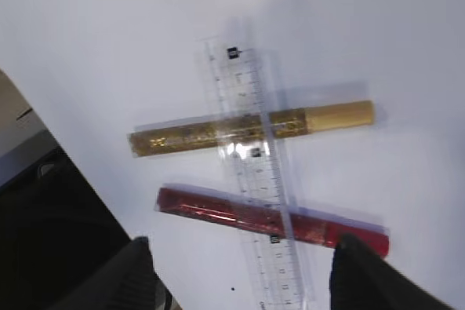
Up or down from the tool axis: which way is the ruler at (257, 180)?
down

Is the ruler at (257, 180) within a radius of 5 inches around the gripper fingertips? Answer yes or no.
yes

